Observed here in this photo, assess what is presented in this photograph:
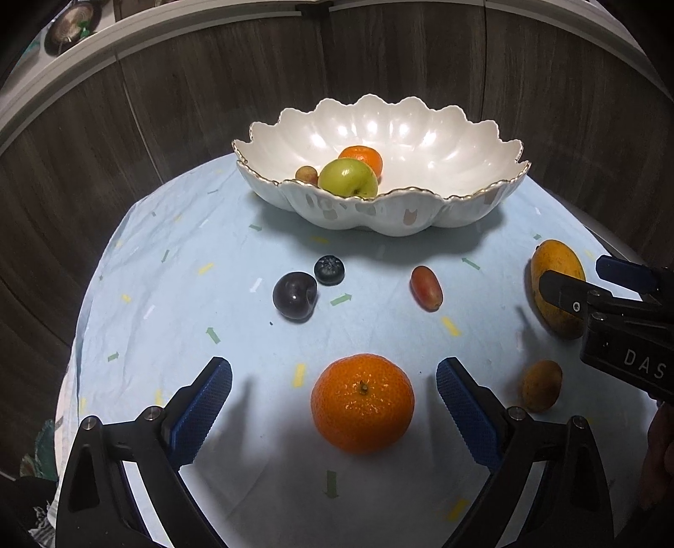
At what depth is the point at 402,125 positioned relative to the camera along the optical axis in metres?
0.29

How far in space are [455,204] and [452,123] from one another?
21.4 cm

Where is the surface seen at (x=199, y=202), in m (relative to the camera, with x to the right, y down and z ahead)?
(-0.165, -0.102, 0.275)

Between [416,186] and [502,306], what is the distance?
14.8 cm

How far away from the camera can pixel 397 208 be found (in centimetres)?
13.4

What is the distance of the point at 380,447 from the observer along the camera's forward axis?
0.299 feet

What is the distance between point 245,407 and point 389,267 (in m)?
0.13

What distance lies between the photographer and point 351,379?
10.1cm

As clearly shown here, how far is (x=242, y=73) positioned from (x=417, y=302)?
522 millimetres

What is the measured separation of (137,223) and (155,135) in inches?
7.52

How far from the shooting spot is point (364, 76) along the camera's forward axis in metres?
0.43

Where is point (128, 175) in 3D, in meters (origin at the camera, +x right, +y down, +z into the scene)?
(-0.358, -0.193, 0.316)

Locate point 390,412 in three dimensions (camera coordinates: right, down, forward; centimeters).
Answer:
(2.2, 5.0, 9.3)

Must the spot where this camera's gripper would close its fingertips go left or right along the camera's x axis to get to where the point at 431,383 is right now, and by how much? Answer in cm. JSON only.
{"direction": "right", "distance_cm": 5.3}

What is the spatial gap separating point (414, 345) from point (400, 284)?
0.05m

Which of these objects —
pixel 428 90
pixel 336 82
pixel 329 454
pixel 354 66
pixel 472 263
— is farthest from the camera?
pixel 336 82

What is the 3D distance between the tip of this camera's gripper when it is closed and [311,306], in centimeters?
3.9

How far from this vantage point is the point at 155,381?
137 millimetres

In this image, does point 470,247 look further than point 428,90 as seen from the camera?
No

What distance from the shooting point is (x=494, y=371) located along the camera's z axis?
12.4 centimetres

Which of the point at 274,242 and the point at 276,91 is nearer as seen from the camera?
the point at 274,242

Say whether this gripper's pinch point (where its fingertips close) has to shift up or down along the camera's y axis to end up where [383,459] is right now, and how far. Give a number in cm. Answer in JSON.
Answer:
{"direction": "down", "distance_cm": 5.0}

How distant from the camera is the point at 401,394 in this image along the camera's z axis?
0.10m

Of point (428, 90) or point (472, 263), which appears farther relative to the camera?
point (428, 90)

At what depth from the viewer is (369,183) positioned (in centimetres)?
18.9

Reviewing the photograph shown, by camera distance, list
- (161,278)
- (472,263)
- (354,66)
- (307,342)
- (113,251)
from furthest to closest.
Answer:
(354,66), (113,251), (161,278), (472,263), (307,342)

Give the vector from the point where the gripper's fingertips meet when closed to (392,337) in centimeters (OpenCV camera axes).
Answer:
(3.5, -0.5, 1.8)
